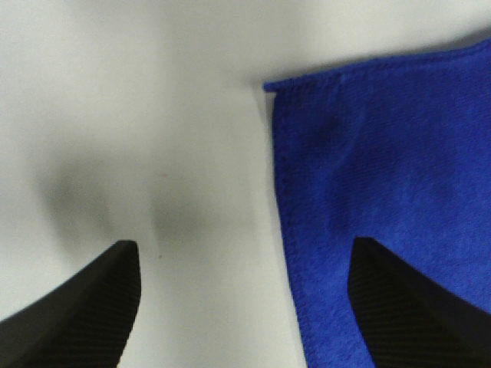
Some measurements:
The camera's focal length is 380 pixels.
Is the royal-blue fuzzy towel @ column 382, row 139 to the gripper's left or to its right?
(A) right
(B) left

(A)

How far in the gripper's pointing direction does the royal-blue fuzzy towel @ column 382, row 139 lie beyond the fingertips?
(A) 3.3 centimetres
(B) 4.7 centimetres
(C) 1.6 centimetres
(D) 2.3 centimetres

(A)

